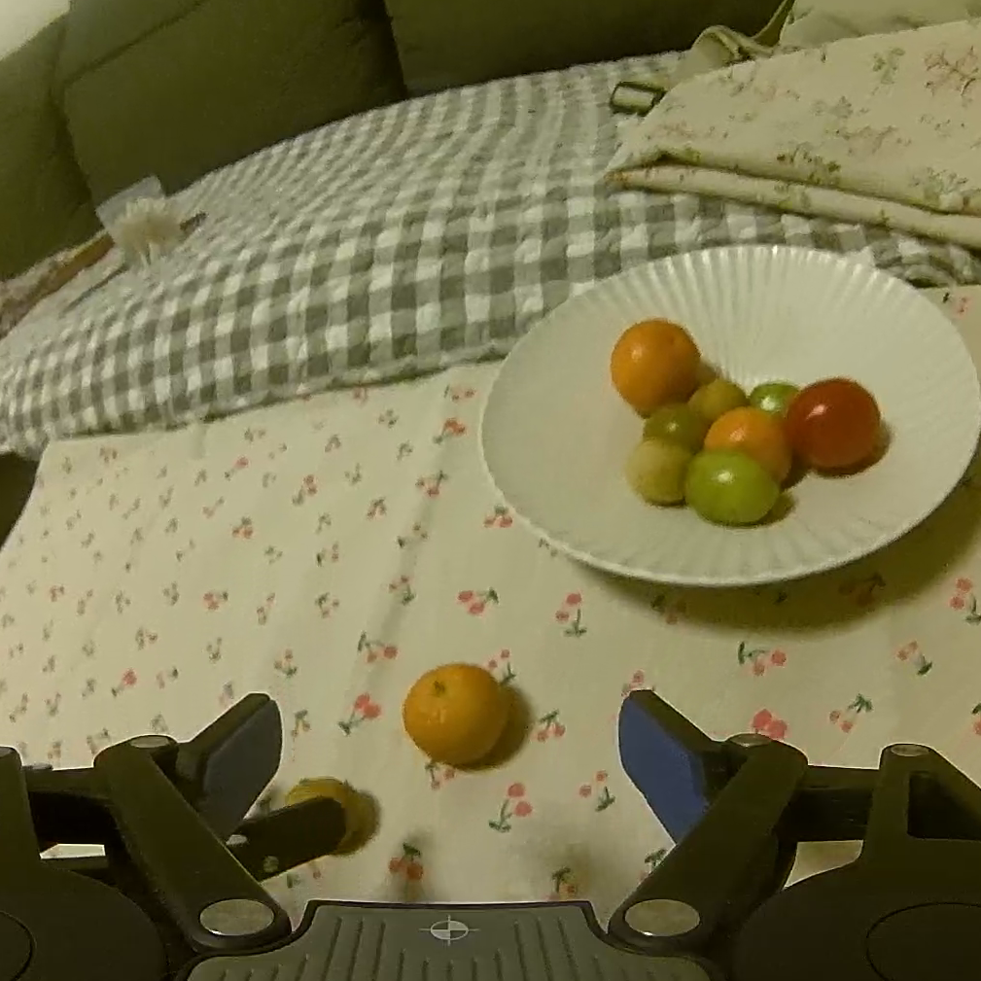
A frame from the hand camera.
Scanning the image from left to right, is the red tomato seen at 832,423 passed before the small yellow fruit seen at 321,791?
no

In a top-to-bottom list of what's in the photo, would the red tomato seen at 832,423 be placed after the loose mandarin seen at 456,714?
no

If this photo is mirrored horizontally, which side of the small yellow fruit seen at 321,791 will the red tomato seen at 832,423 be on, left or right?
left

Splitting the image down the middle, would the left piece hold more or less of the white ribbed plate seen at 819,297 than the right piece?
less

